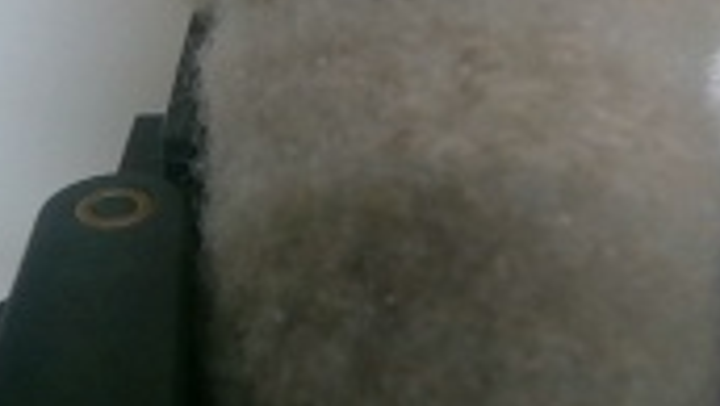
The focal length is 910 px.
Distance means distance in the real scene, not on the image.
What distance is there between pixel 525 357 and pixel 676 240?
0.051ft

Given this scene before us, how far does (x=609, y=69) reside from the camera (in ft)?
0.235

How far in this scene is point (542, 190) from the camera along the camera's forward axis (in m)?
0.068

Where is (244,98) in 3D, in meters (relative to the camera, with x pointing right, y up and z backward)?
(-0.010, 0.009, -0.076)

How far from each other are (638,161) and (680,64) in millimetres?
11

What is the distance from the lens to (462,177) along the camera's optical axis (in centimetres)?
6.7

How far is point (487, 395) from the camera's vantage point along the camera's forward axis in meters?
0.065

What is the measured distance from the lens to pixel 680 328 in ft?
0.225

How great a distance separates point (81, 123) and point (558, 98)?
0.085 m

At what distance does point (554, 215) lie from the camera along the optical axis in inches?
2.65

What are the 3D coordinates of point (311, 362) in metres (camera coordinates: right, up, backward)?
(-0.004, -0.011, -0.068)

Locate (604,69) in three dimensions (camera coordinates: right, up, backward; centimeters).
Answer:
(1.9, 1.1, -7.2)

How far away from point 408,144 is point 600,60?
0.056ft

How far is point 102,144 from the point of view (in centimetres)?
12.9

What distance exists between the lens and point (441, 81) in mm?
69

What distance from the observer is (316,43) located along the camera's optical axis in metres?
0.073
